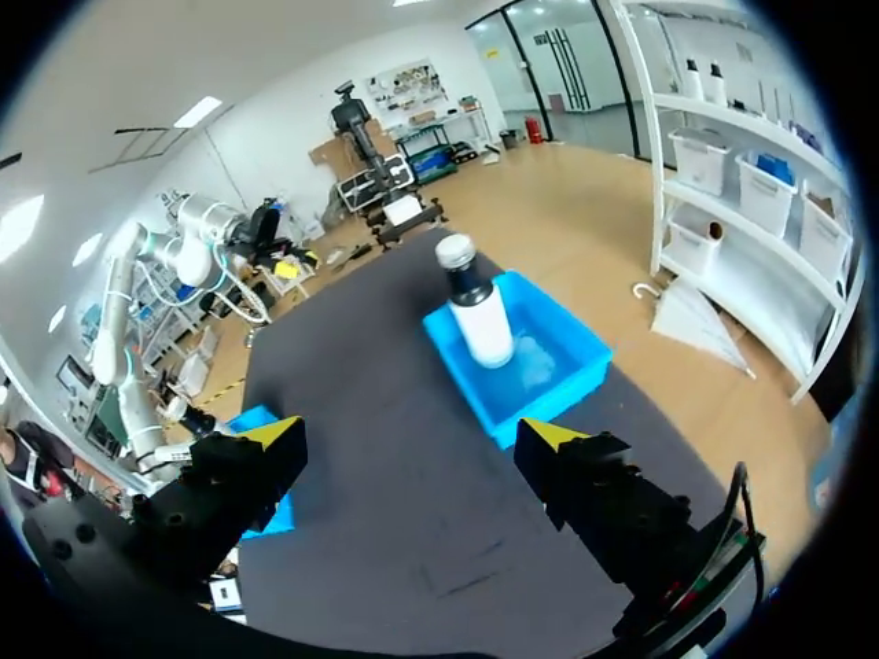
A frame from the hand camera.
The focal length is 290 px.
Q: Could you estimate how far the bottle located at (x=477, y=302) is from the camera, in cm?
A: Roughly 33.6 cm.
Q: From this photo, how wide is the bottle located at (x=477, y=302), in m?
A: Roughly 0.064 m.
